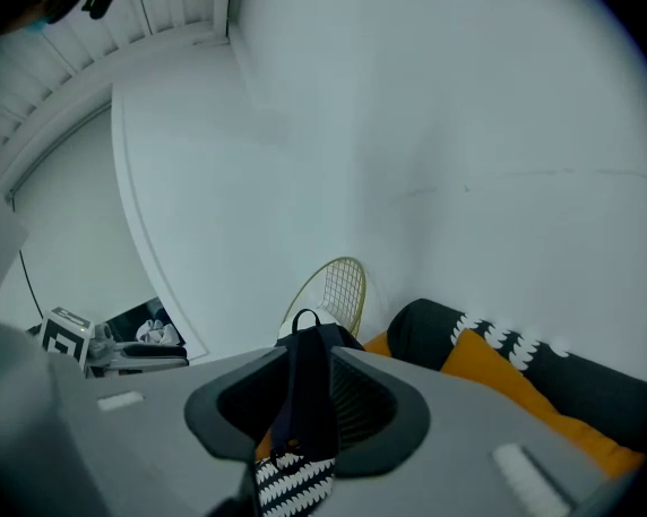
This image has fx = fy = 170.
1. I want to know how far the surface at <296, 195> is from the camera. Give it in inches. Return JSON.
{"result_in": 36.0}
2. what is distance between the surface at <167, 298> and the surface at <458, 247>
Give it in inches. Return JSON.
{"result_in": 59.9}
3. Which is nearer to the camera, would you say: the surface at <348, 161> or the surface at <359, 121>? Return JSON.
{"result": "surface at <359, 121>"}
4. Less than 30 inches between the lens and the surface at <167, 298>? Return JSON.
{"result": false}
